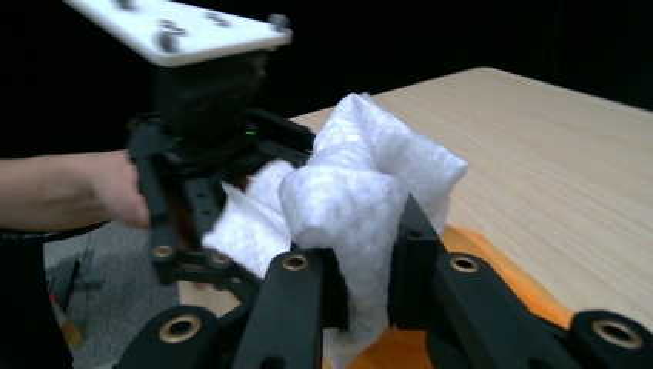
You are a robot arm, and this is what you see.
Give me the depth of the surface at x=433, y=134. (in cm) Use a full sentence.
The surface at x=433, y=134 lies at roughly 44.9 cm from the camera.
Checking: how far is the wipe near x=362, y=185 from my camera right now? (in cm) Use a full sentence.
Looking through the camera, the wipe near x=362, y=185 is about 7.6 cm away.
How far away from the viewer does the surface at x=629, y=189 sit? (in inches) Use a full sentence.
Seen from the camera, the surface at x=629, y=189 lies at a depth of 12.6 in.
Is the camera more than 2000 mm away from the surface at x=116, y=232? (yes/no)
No
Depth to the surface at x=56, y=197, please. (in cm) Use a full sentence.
The distance between the lens and the surface at x=56, y=197 is 25.9 cm.
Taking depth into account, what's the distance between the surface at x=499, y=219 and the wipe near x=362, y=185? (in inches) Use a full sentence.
The real-world distance between the surface at x=499, y=219 and the wipe near x=362, y=185 is approximately 10.9 in.
